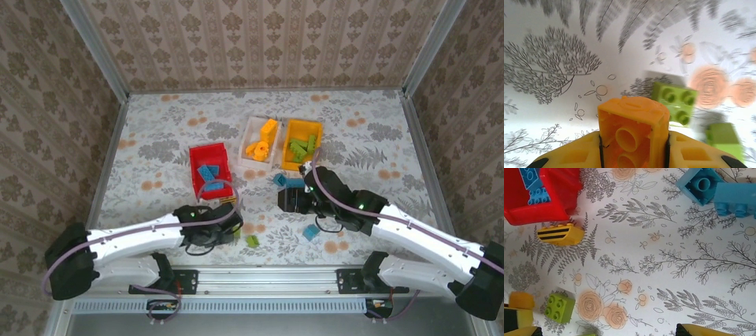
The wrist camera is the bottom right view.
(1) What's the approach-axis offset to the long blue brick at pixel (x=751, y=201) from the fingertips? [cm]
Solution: Roughly 12.0cm.
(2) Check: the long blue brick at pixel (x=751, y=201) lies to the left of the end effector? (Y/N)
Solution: N.
